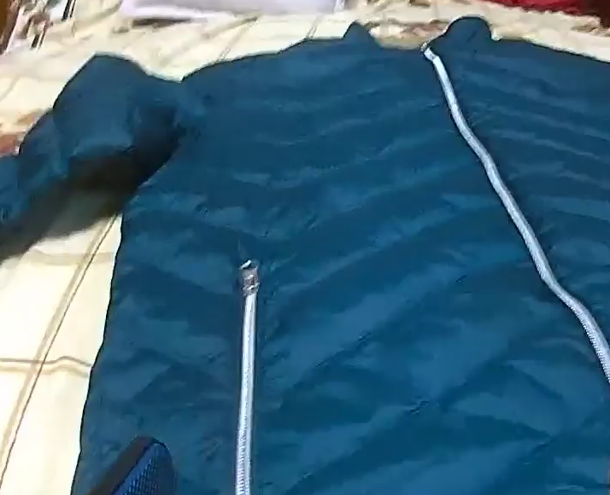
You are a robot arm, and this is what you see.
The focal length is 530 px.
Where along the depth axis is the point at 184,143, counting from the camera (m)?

0.408 m.

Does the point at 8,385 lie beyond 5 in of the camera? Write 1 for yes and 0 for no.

1

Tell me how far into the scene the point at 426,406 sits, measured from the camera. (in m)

0.217 m.

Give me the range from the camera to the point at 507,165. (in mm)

Somewhere near 381 mm.

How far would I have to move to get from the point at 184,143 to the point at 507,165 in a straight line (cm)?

25.3 cm or so.

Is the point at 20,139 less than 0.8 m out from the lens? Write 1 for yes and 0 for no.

1

